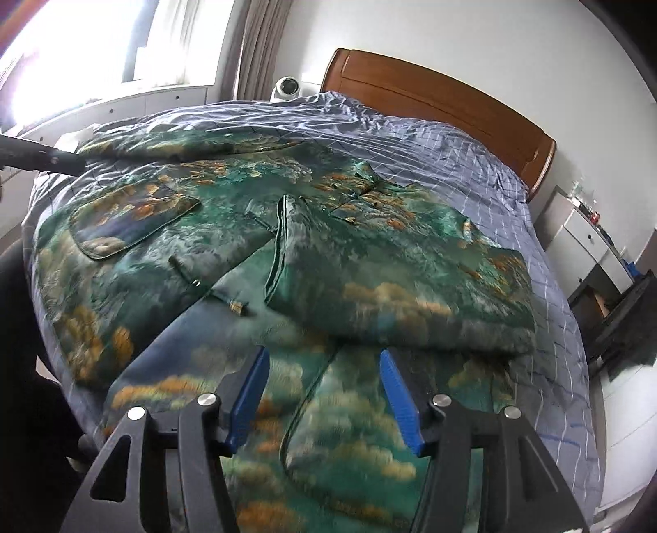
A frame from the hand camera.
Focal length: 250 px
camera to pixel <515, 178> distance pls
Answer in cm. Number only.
107.4

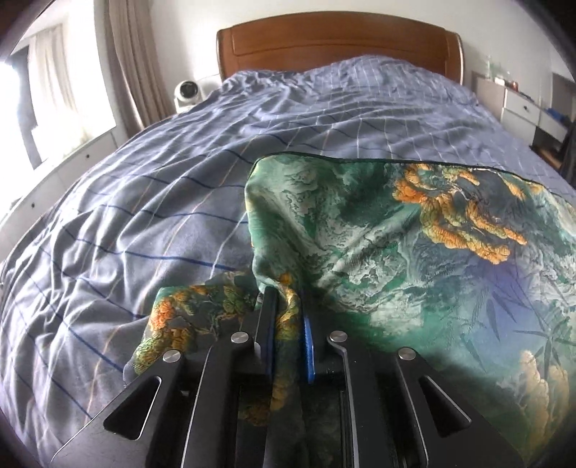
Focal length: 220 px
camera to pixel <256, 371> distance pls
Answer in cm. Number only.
6.4

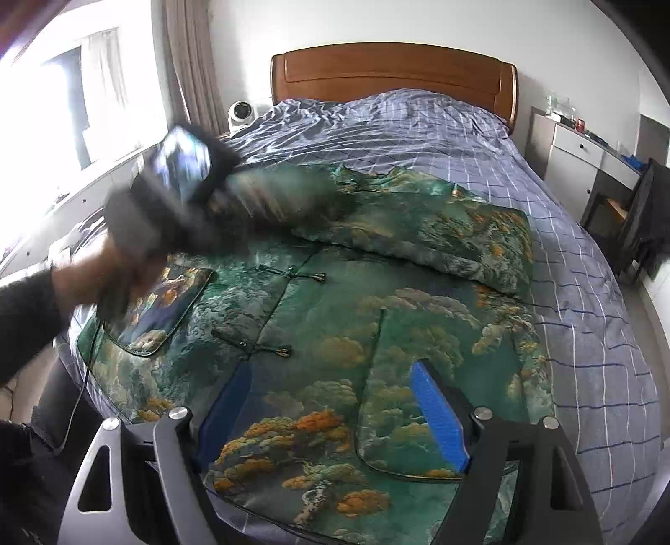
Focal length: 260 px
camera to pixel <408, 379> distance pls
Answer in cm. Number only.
18.1

